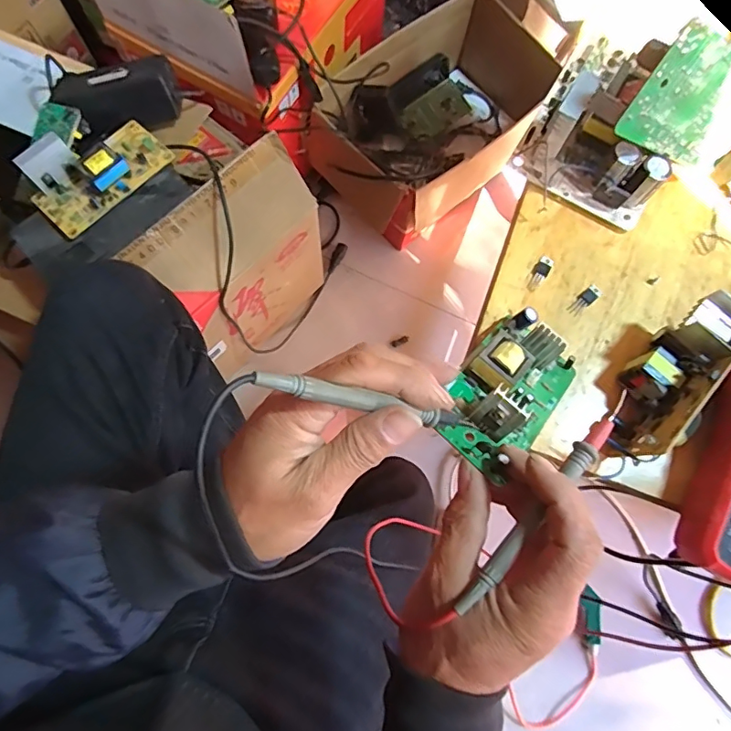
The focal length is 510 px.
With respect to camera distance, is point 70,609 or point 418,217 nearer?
point 70,609

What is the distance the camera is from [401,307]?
3.181 ft

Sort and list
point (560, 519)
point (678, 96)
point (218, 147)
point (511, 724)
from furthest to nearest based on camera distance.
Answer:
point (511, 724), point (218, 147), point (678, 96), point (560, 519)

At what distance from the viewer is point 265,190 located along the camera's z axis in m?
0.64

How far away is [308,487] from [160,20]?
0.72 meters

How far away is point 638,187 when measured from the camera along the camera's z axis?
1.239 ft

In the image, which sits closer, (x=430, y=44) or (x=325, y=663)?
(x=325, y=663)

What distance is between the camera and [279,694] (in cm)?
42.5

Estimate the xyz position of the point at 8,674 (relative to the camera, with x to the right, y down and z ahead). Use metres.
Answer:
(-0.177, 0.153, 0.255)

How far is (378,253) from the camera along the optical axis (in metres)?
0.99

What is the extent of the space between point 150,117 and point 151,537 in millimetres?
598

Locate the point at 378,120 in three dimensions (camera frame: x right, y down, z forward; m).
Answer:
(0.026, -0.468, 0.973)

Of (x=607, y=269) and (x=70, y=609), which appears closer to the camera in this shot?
(x=70, y=609)

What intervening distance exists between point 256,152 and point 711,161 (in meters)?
0.46

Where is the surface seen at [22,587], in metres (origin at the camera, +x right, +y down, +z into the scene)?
(-0.167, 0.108, 0.250)

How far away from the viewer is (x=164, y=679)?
357mm

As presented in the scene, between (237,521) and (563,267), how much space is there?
0.30 m

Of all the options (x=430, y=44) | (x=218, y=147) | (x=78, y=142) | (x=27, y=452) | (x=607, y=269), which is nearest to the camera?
(x=607, y=269)

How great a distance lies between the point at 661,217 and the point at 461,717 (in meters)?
0.38

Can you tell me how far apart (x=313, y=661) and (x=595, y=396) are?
13.04 inches

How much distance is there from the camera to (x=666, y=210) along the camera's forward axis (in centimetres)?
40.2

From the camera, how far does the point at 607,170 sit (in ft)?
1.25

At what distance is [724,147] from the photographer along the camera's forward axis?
39.6 centimetres
